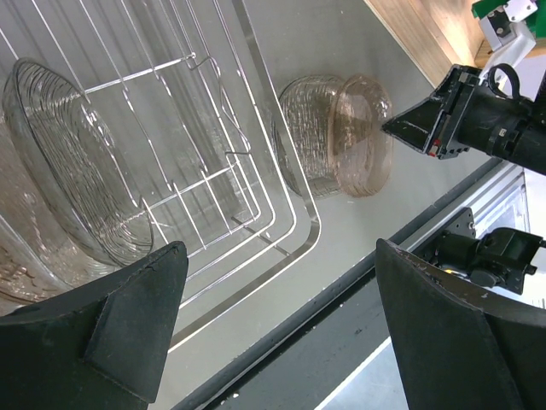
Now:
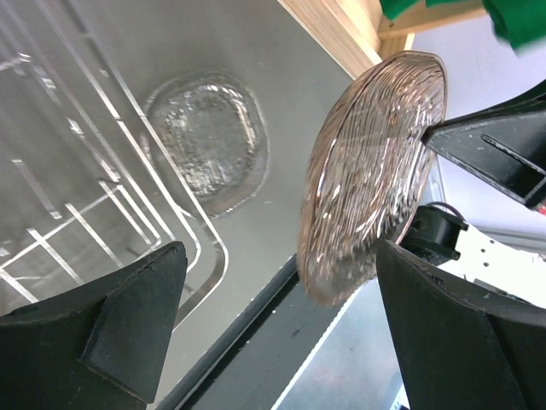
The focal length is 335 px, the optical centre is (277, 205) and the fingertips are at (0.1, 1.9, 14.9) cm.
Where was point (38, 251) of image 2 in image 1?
[171, 204]
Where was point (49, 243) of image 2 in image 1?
[182, 198]
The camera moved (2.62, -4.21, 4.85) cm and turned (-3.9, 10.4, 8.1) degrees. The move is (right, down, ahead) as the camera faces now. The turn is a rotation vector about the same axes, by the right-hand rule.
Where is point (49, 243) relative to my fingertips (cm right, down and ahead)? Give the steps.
Same point in image 1: (182, 198)
Lens distortion: small
Corrected for the turn = (182, 198) rotated by (3.9, -10.4, -8.1) degrees = (110, 193)
Shift in x = 110 − 49 = 61 px
Pixels from centre = 110 − 277 = -167 px
Depth = (focal length × move right − pixels from centre × move ahead) / shift = (335 × 2.62 − (-167) × 4.85) / 61 = (877.7 − (-809.95)) / 61 = 1687.65 / 61 = 27.7 cm
Right of the camera ≈ -19.1 cm
Down from the camera ≈ 3.1 cm
From the fingertips = (right, down, depth) − fingertips = (-19.1, 3.1, 27.7) − (0.1, 1.9, 14.9) = (-19.2, 1.2, 12.8) cm
Between the fingers? no
